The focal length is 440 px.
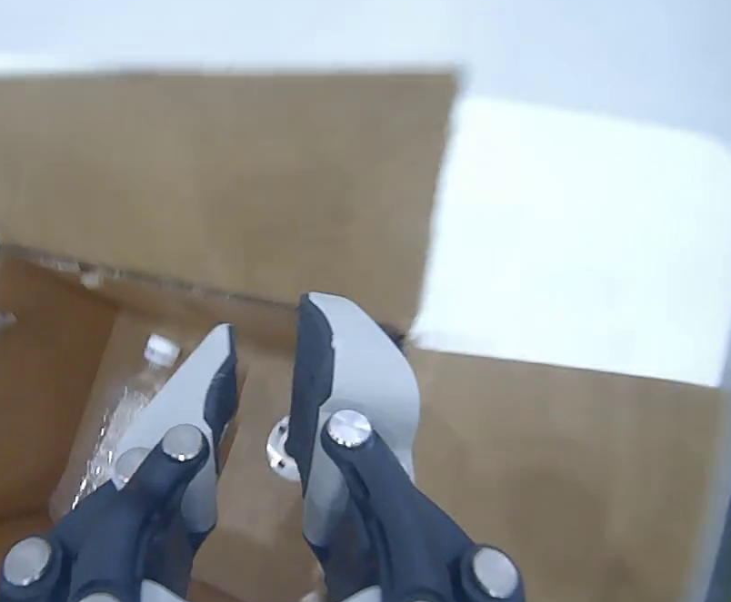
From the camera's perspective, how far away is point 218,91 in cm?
15.9

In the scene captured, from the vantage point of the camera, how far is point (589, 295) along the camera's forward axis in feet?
1.25

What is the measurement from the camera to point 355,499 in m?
0.08

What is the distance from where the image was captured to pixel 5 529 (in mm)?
296

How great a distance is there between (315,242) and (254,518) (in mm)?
271

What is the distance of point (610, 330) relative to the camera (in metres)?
0.37

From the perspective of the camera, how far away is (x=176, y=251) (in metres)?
0.23

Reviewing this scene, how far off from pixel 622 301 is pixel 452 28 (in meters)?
1.08

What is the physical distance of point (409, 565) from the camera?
0.07m

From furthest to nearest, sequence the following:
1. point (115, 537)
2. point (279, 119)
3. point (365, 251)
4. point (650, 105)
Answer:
point (650, 105) → point (365, 251) → point (279, 119) → point (115, 537)

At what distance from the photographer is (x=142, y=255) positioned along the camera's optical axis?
23.6 cm

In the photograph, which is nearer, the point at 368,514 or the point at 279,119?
the point at 368,514

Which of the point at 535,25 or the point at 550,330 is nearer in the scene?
the point at 550,330

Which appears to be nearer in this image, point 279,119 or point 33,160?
point 279,119

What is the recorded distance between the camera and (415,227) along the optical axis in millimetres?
179

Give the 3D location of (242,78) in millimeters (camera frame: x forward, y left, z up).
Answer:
(155, 44, 80)

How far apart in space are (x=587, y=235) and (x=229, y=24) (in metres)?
1.32

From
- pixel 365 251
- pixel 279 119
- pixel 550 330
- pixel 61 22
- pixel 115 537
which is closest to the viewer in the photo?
pixel 115 537

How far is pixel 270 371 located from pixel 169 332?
10.8 cm

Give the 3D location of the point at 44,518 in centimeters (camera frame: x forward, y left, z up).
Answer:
(34.1, 29.9, -20.4)

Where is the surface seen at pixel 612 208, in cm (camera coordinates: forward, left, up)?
(39.7, -19.9, 7.5)

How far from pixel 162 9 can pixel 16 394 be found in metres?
1.50

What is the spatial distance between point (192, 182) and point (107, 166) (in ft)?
0.16
